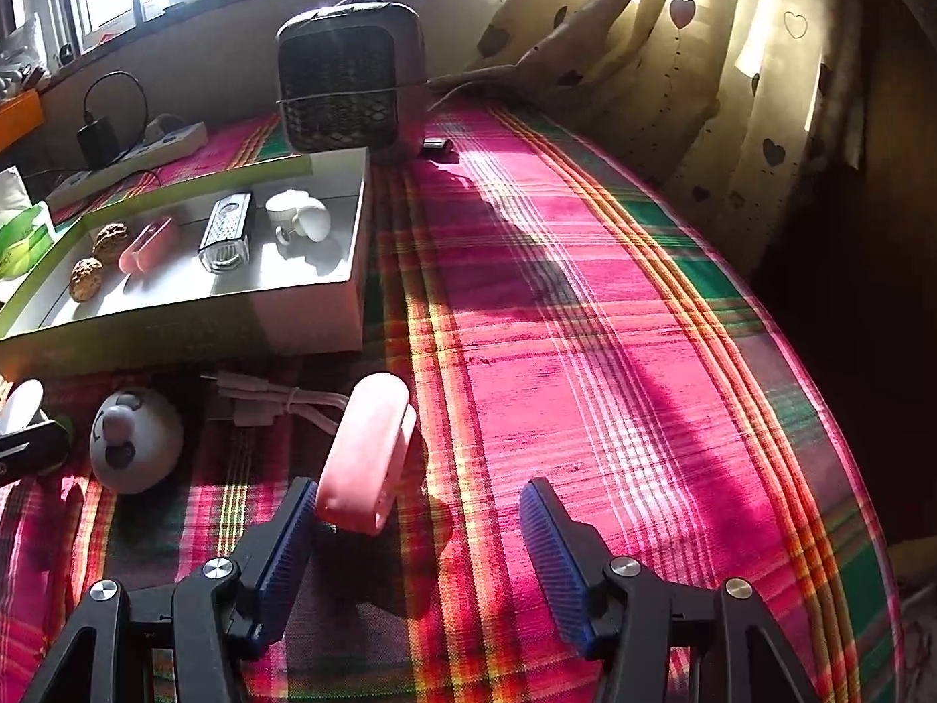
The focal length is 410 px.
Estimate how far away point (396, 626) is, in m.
0.10
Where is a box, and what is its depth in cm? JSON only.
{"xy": [299, 296], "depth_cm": 14.0}
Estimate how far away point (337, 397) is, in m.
0.14
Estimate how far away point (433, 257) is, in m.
0.20
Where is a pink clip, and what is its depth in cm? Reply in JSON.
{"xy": [358, 484], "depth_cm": 10.7}
